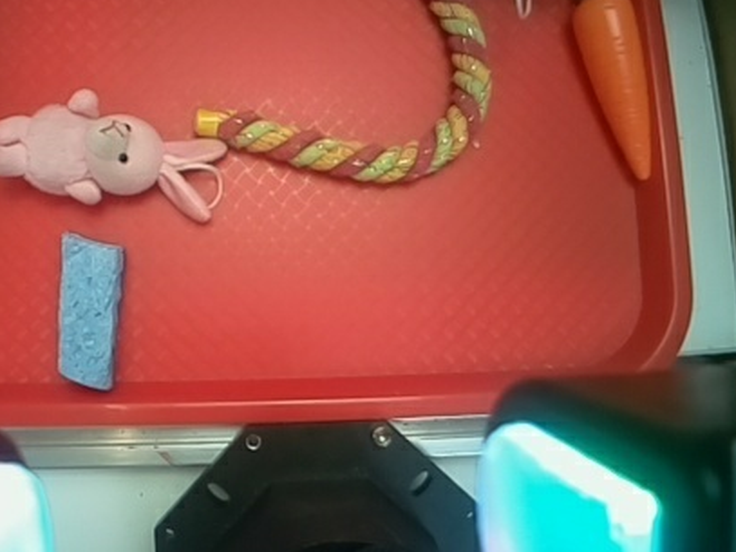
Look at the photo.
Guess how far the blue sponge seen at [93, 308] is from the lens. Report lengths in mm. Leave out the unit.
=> 266
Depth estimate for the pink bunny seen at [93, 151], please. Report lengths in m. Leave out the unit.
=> 0.264
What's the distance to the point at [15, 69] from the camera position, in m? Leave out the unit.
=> 0.280
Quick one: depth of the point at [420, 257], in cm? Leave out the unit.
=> 31.2
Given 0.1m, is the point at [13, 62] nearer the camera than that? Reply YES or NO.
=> NO
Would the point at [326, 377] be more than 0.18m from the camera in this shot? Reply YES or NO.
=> YES
